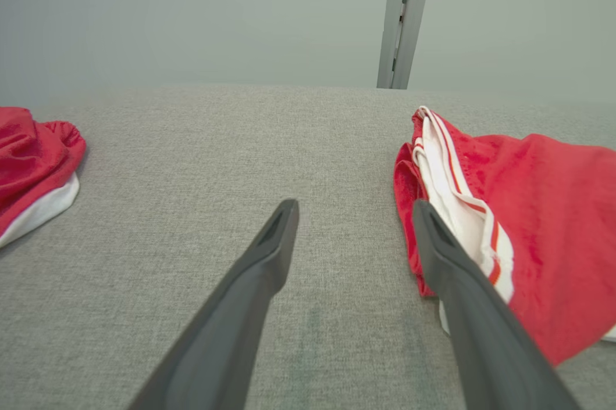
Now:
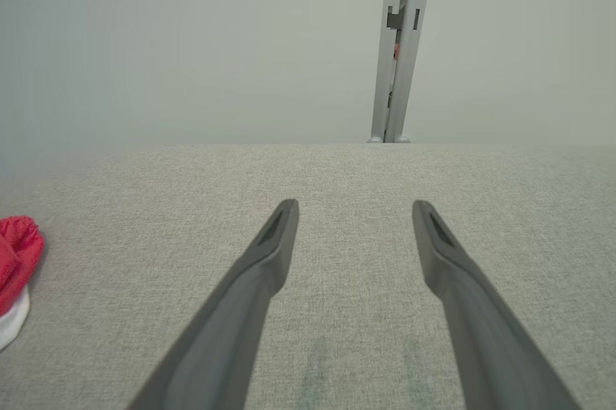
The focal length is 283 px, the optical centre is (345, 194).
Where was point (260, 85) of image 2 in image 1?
[269, 39]
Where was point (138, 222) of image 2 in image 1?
[166, 134]
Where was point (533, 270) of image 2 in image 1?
hidden
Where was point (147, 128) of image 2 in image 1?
[160, 78]
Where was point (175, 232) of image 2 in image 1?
[198, 142]
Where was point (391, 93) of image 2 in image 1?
[396, 54]
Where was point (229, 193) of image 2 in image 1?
[243, 118]
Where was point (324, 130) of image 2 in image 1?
[329, 89]
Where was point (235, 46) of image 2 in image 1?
out of view
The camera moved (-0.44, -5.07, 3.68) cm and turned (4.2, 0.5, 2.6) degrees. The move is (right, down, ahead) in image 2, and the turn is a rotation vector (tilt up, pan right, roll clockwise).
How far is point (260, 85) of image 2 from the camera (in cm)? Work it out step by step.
Match in image 1: (269, 39)
Lens distortion: small
With the camera's turn undone = (269, 39) rotated by (-4.2, -0.5, -2.6) degrees = (263, 68)
Parallax in y = 68 - 85 = -17 px
Pixels from centre = 68 - 194 = -126 px
Depth = (focal length * move down - pixels from centre * move ahead) / parallax = (283 * (-5.07) - (-126) * 3.68) / (-17) = (-1434.81 - (-463.68)) / (-17) = -971.13 / (-17) = 57.1 cm
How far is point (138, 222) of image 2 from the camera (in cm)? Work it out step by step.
Match in image 1: (166, 134)
Lens distortion: small
With the camera's turn undone = (166, 134) rotated by (-4.2, -0.5, -2.6) degrees = (163, 163)
Parallax in y = 163 - 222 = -59 px
Pixels from centre = 163 - 194 = -31 px
Depth = (focal length * move down - pixels from centre * move ahead) / parallax = (283 * (-5.07) - (-31) * 3.68) / (-59) = (-1434.81 - (-114.08)) / (-59) = -1320.73 / (-59) = 22.4 cm
